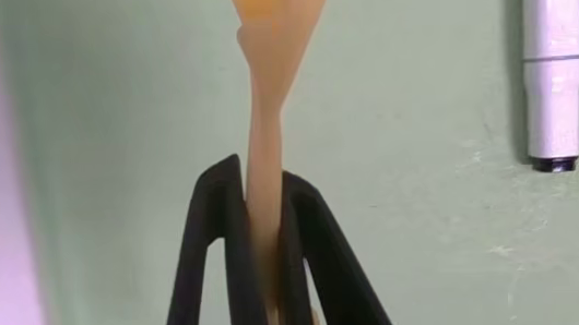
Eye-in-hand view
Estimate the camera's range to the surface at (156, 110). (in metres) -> 0.240 metres
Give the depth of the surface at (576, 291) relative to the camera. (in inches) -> 10.1 inches
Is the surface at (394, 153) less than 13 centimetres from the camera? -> No
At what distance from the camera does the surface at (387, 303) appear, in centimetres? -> 25.2 centimetres
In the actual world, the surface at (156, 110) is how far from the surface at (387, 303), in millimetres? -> 105 millimetres
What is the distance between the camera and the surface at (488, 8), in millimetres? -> 245 millimetres
